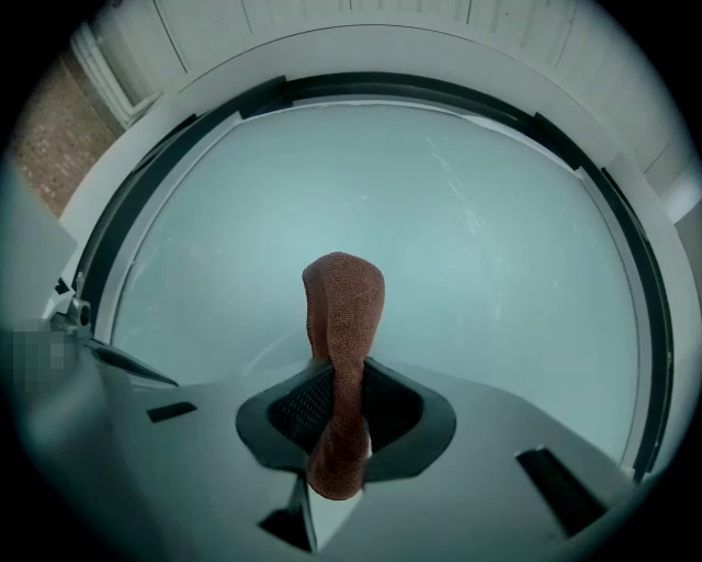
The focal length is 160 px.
The distance from the camera to the spot at pixel (344, 150) is 29.0cm.
The distance of the spot at pixel (410, 131) from the spot at pixel (358, 195) is about 28.9cm.
The spot at pixel (410, 131) sits 31.8cm from the camera.
Going straight from the spot at pixel (466, 255) to the spot at pixel (224, 206) covers 41.5cm.
Out of the spot at pixel (358, 195) and the spot at pixel (391, 388), the one further from the camera is the spot at pixel (358, 195).
Of the two, the spot at pixel (335, 200) and the spot at pixel (466, 255), the one nearest the camera is the spot at pixel (466, 255).
